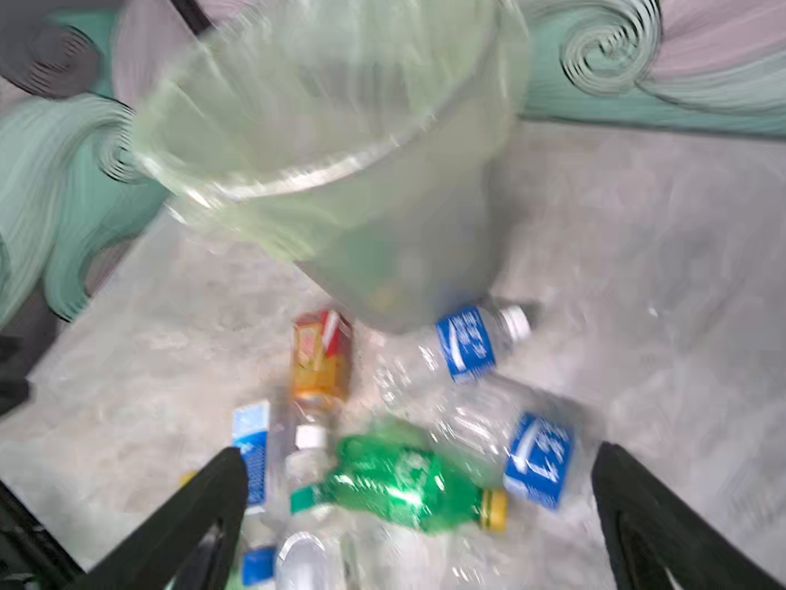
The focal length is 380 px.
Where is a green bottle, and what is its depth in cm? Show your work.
Pixel: (389, 479)
Opposite edges: (338, 464), (506, 514)
Apparent size = √((506 - 338)² + (514 - 464)²) = 175 px
Physical size ≈ 14.9 cm
Depth = focal length · physical size / apparent size = 380 · 14.9 / 175 = 32.4 cm
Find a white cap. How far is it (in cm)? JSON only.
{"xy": [517, 324], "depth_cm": 38.9}
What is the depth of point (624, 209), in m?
0.467
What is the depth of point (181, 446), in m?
0.459
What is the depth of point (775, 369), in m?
0.348
